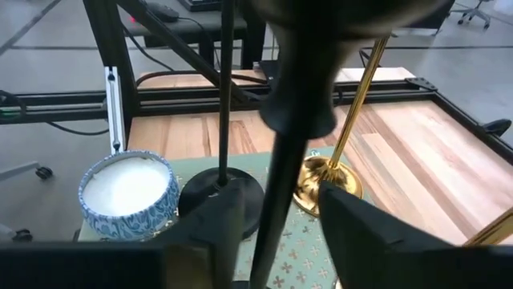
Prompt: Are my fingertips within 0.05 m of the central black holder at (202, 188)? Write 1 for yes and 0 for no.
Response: 0

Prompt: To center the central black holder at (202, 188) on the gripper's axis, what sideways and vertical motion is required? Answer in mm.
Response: 53 mm to the left, then 46 mm down

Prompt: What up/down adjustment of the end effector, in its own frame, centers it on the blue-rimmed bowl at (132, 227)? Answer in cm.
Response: 4.9 cm down

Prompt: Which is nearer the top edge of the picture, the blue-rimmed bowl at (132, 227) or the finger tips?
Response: The finger tips

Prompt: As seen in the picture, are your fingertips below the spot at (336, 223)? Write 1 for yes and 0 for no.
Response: 0

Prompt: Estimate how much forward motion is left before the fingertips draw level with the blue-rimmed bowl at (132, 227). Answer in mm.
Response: Approx. 37 mm

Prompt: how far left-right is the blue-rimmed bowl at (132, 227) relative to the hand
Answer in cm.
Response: 8.8 cm to the left

